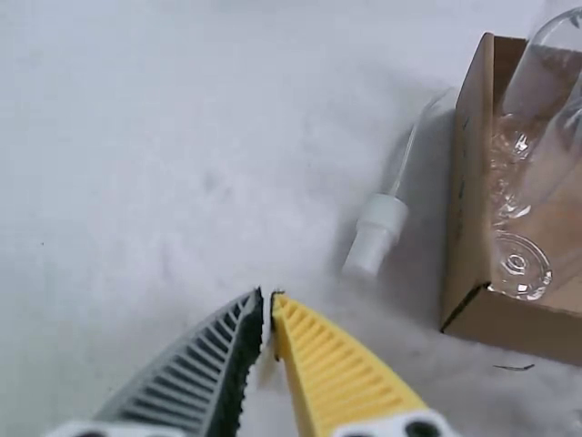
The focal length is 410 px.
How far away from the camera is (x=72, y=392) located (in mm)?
177

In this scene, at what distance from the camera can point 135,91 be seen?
27.4 cm

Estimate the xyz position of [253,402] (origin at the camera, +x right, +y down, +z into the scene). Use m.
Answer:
(-0.017, 0.077, 0.173)

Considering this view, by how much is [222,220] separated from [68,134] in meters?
0.123

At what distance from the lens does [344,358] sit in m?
0.105

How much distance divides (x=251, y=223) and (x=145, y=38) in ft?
0.614

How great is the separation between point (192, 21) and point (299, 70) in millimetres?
105

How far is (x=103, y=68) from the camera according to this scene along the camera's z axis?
0.289 metres

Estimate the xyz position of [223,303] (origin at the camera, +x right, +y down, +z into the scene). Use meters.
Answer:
(-0.033, 0.040, 0.194)

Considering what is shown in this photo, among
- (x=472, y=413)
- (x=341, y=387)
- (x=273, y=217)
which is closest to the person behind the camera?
(x=341, y=387)

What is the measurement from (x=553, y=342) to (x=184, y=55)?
27.6 centimetres

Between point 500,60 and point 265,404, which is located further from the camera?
point 500,60

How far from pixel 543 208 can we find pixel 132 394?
0.196m

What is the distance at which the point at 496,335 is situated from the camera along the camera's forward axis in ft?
0.547

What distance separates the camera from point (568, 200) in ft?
0.658

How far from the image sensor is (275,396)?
6.83 inches

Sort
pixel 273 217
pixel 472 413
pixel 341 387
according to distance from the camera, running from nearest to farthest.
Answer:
pixel 341 387, pixel 472 413, pixel 273 217

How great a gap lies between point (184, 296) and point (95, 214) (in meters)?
0.074

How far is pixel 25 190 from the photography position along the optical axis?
0.774ft

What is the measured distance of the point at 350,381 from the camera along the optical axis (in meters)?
0.097

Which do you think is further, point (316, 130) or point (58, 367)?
point (316, 130)

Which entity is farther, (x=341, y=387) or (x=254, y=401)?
(x=254, y=401)

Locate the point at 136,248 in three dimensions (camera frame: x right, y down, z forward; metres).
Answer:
(-0.081, 0.015, 0.212)
